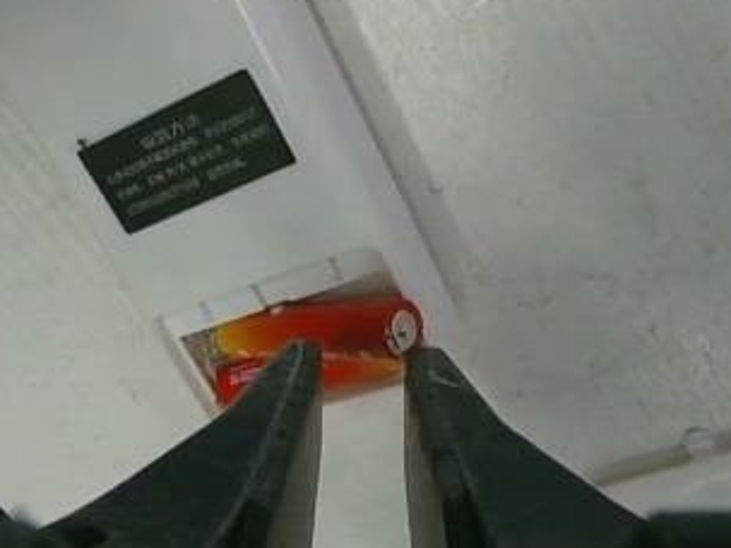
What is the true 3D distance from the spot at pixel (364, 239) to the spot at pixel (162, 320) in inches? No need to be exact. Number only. 2
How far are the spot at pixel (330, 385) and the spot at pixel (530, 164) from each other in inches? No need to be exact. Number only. 2
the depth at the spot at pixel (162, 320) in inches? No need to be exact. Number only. 7
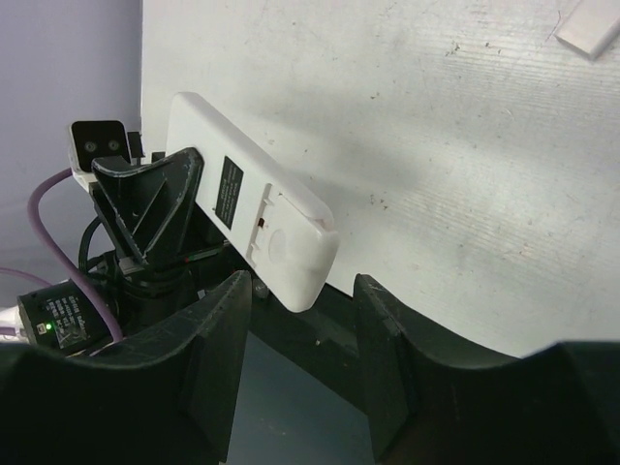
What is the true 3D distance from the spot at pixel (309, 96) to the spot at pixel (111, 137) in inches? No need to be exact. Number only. 8
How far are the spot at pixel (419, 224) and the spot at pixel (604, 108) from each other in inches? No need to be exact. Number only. 6
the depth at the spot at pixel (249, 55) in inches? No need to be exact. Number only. 18
